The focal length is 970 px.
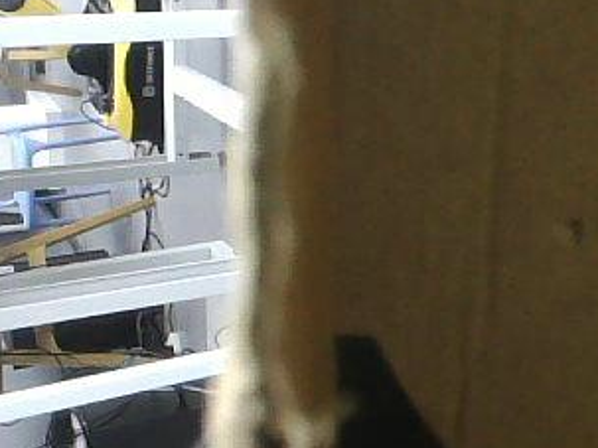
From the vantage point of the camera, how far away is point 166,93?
3.196 meters

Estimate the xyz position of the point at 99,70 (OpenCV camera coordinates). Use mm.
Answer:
(-759, -588, 3690)

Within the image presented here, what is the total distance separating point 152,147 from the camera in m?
3.617

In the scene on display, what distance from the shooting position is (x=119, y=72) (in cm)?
354.2

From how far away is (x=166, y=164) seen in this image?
132.45 inches

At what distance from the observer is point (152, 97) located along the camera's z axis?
3.514m

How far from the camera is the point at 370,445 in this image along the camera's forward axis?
0.300 feet

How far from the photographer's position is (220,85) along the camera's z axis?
9.443ft

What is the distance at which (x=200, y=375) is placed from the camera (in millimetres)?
2276

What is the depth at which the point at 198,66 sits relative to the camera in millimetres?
3173
